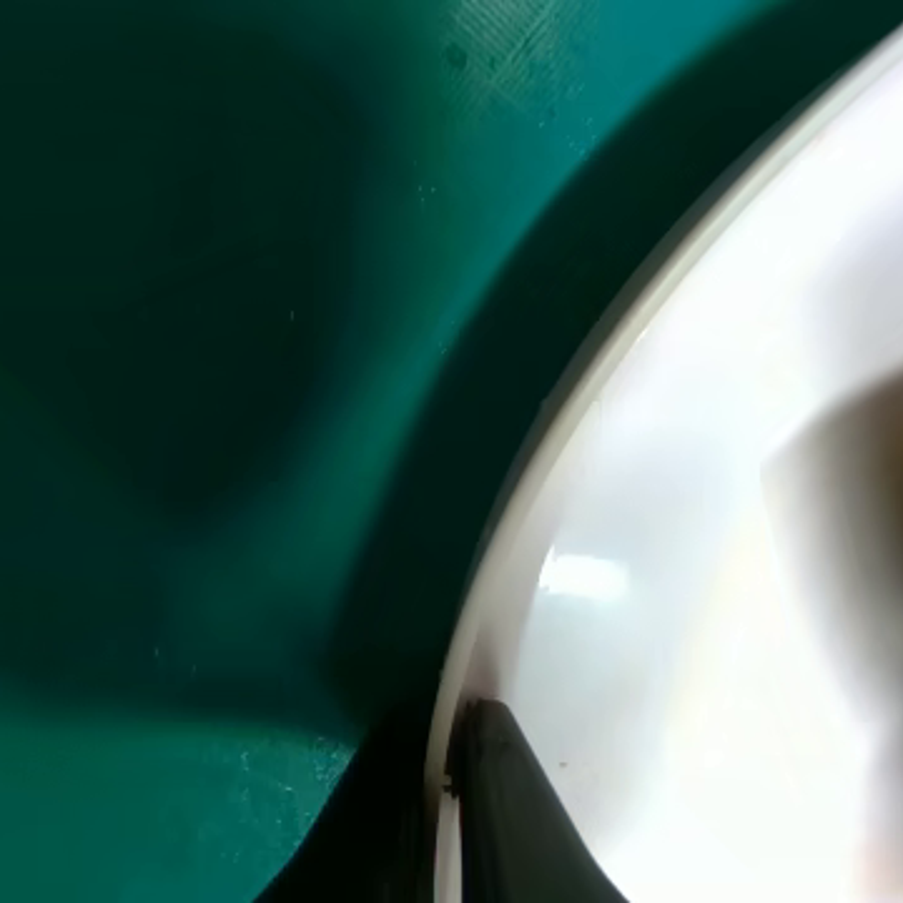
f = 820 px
In this image, how far are the gripper's fingertips from the white plate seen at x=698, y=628?
a: 1.2 cm
b: 2.0 cm
c: 3.4 cm
d: 0.7 cm

c

